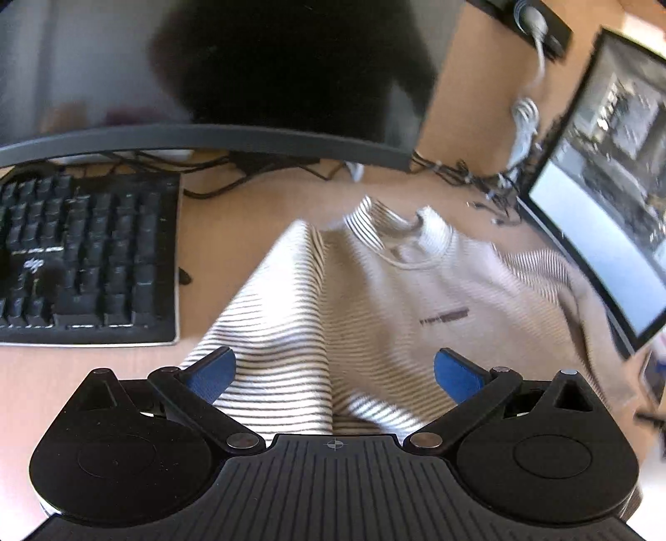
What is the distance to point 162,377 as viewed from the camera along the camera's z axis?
0.087 metres

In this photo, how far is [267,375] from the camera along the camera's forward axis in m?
0.148

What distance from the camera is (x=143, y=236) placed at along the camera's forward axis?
169 mm

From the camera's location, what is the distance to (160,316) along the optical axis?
6.20 inches

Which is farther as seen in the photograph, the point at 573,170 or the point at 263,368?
the point at 573,170

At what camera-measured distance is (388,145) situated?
0.679 ft

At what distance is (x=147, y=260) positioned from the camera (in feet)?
0.538

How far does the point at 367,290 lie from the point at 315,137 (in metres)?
0.114

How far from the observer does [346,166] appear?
0.382 meters

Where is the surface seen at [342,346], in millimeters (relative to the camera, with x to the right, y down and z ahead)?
(7, 40, 190)

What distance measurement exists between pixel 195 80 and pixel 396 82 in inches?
4.99

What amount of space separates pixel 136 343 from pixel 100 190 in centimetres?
11.3

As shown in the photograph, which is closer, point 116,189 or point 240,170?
point 116,189

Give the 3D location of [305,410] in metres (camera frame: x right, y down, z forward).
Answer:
(-0.012, 0.060, 0.137)

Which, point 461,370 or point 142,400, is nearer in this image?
point 142,400

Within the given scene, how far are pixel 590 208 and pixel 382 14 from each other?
42.6 centimetres

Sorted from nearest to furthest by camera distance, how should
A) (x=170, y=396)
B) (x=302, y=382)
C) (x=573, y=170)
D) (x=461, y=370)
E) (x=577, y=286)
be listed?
(x=170, y=396)
(x=461, y=370)
(x=302, y=382)
(x=577, y=286)
(x=573, y=170)

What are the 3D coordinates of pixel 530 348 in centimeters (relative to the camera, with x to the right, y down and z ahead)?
(16.6, 5.6, 22.3)

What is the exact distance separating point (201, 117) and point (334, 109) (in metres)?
0.083

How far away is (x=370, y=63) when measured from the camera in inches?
6.44

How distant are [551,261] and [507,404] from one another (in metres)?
0.316

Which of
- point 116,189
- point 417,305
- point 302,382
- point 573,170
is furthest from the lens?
point 573,170

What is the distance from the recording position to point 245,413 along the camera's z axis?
0.138 metres
